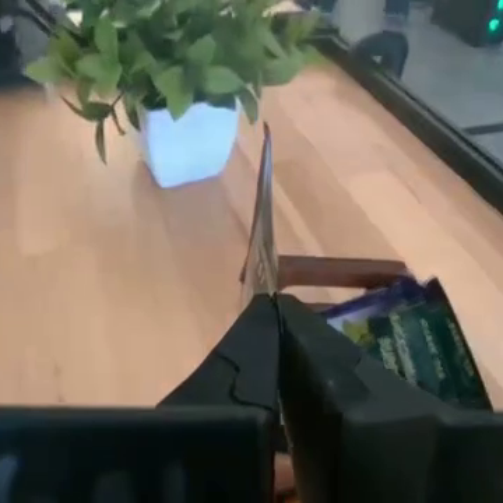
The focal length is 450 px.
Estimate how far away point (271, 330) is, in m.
0.087
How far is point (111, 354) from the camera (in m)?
0.235
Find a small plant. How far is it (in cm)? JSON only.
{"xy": [152, 55], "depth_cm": 24.8}
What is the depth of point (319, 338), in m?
0.082
